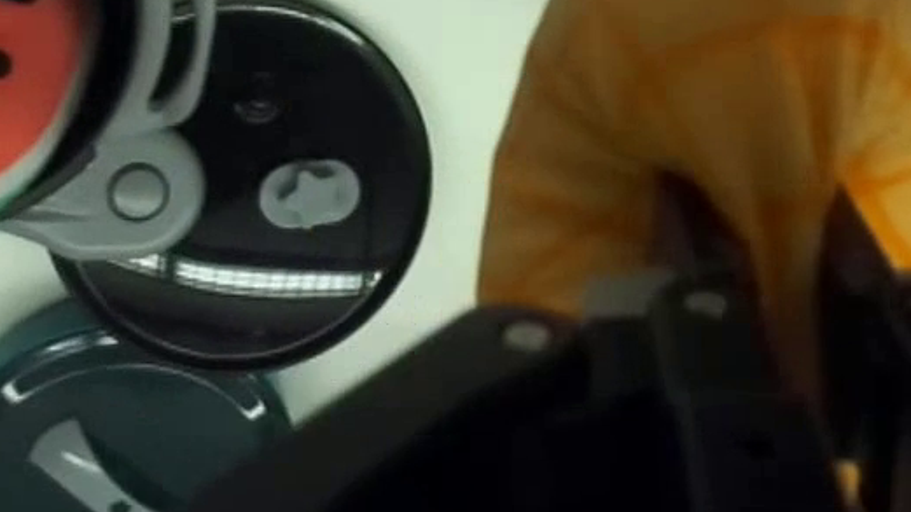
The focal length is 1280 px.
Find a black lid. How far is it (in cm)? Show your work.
Location: (308, 135)
Endpoints: (175, 359), (368, 39)
Size in the image = √((368 − 175)² + (359 − 39)²) = 374 px
True size ≈ 11.7 cm
Depth = focal length × true size ÷ size in the image = 1280 × 11.7 ÷ 374 = 40.0 cm
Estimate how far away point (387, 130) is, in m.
0.408
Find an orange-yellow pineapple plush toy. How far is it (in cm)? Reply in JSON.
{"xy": [744, 65], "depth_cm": 15.9}
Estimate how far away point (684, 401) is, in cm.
10.4
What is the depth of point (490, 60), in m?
0.433
